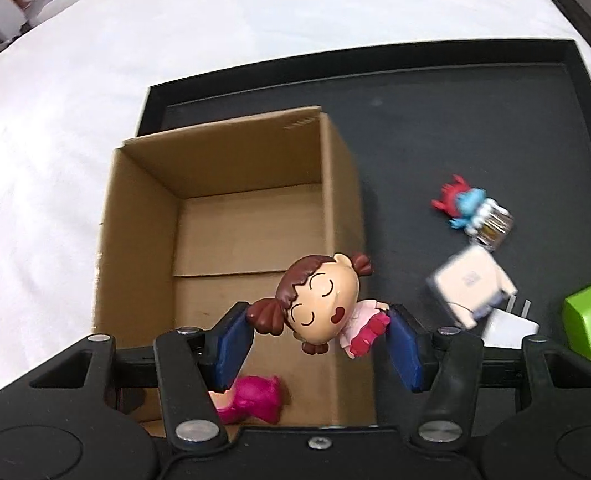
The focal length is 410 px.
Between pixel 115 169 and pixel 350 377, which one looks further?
pixel 115 169

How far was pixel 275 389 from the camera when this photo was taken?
0.859ft

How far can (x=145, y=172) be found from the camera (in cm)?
30.0

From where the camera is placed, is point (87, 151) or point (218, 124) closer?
point (218, 124)

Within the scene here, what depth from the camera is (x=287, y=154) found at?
28.1cm

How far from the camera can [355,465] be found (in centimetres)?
5.2

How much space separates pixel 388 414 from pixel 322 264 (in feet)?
0.589

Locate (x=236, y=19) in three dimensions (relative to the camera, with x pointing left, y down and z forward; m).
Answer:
(0.073, -0.257, 0.433)

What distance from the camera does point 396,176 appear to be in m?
0.315

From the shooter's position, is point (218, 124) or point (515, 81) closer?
point (218, 124)

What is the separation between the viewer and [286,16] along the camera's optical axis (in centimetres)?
41.3

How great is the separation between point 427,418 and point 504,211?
0.818ft

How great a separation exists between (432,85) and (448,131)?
4.9 centimetres

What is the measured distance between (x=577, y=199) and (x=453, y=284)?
0.457 ft

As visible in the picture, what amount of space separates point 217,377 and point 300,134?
19.0 centimetres

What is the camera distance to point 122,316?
0.256 meters

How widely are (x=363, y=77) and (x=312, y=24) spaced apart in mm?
107

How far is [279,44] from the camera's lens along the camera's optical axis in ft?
1.307

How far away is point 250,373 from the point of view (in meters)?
0.288

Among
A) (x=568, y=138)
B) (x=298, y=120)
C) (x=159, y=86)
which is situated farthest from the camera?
(x=159, y=86)

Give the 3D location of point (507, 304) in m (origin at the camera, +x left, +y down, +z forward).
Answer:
(-0.150, 0.048, 0.264)

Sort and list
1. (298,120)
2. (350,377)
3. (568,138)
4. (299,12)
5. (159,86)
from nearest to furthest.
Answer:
(350,377), (298,120), (568,138), (159,86), (299,12)

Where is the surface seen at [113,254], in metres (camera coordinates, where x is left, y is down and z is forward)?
(0.122, 0.011, 0.257)
